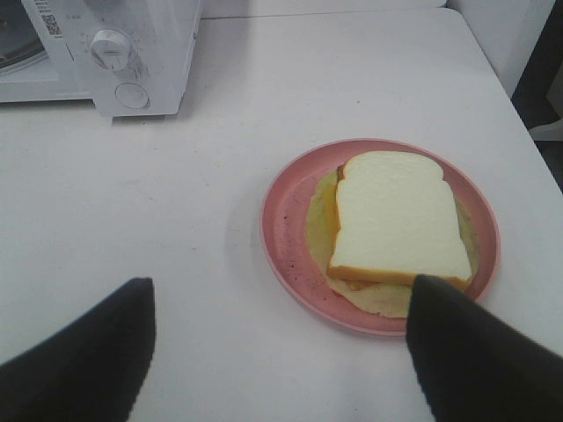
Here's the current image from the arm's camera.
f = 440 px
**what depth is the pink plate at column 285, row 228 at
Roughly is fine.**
It's 42 cm away.

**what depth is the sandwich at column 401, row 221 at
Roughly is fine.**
It's 36 cm away.

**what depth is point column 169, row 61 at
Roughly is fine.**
It's 49 cm away.

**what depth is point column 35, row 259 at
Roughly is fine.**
It's 42 cm away.

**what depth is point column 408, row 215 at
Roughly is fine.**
It's 37 cm away.

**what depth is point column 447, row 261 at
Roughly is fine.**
It's 34 cm away.

